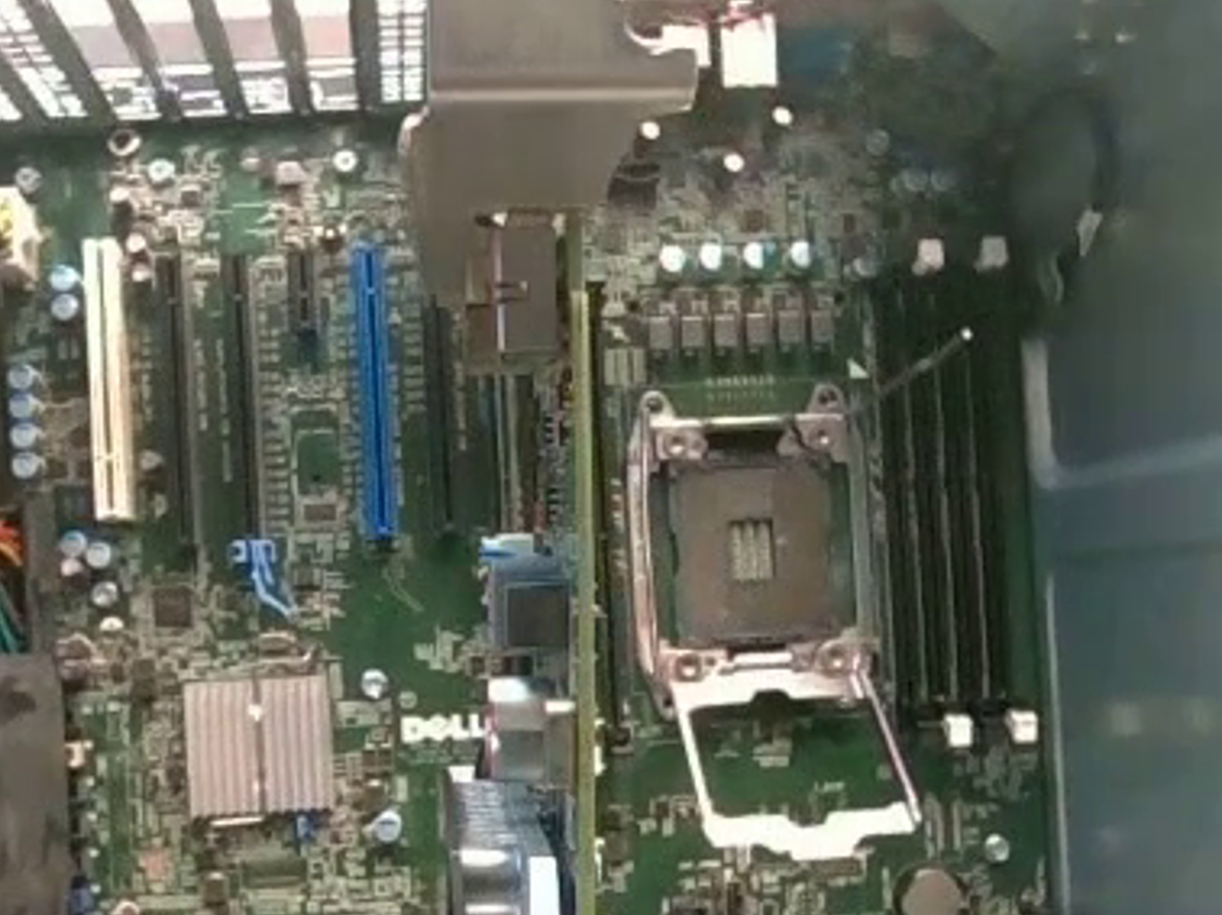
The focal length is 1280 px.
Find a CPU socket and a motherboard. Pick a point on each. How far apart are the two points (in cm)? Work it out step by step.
CPU socket: pixel (745, 509), depth ≈ 40.2 cm
Motherboard: pixel (305, 535), depth ≈ 40.0 cm
Difference across the image ≈ 13.9 cm
Depth difference = 40.2 - 40.0 = 0.2 cm
Straight-line distance = √(difference across the image² + depth difference²) = √(13.9² + 0.2²) = 13.9 cm
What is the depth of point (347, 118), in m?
0.403
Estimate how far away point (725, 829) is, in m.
0.351
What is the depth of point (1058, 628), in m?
0.395
